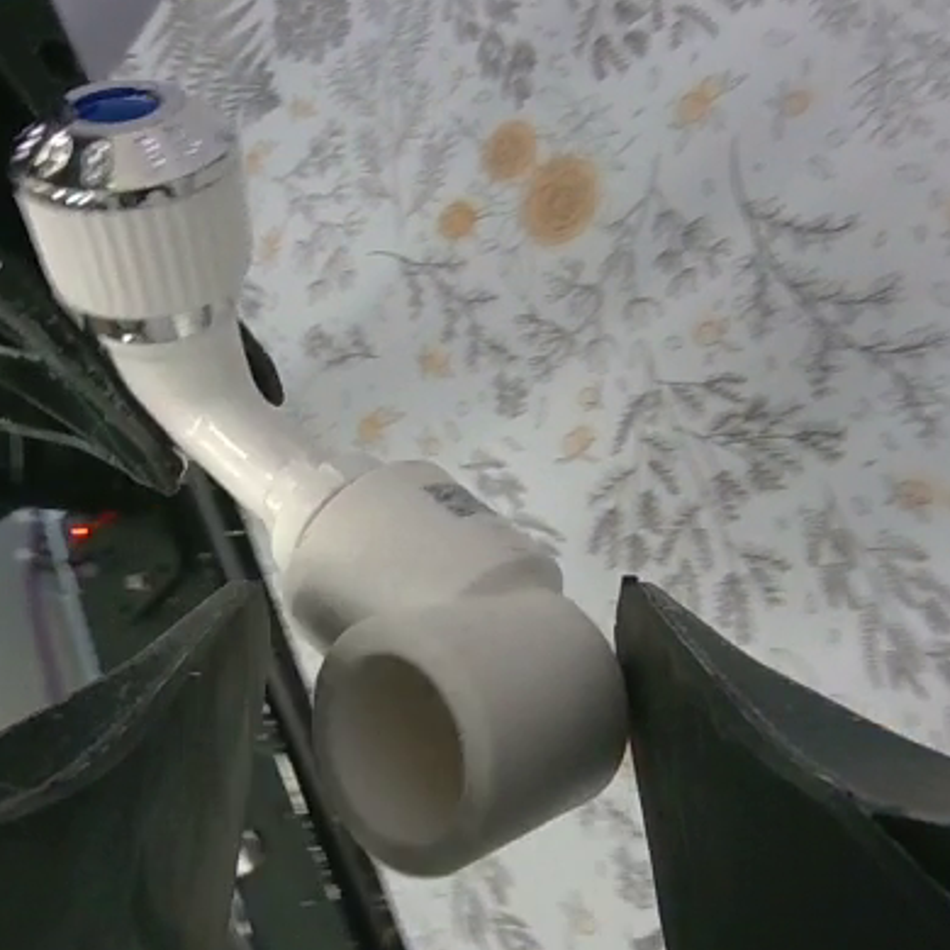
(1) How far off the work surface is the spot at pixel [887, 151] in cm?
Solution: 0.0cm
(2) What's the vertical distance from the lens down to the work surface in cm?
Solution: 33.5cm
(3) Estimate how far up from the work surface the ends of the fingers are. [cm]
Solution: 21.6cm
